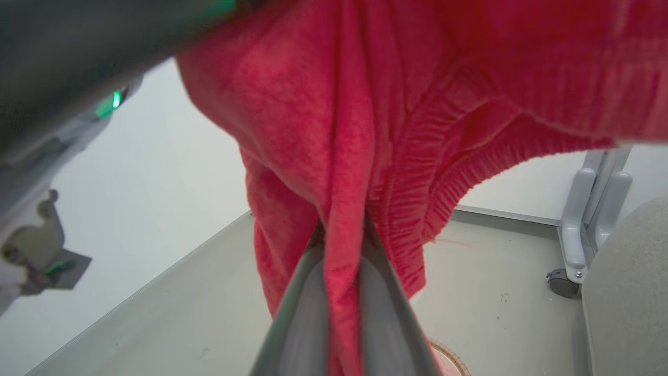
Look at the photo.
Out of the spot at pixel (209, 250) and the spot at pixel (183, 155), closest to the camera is the spot at pixel (183, 155).
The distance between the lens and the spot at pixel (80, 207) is 0.56 m.
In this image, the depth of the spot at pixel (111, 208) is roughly 0.61 m.
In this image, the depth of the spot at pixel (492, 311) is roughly 0.57 m.
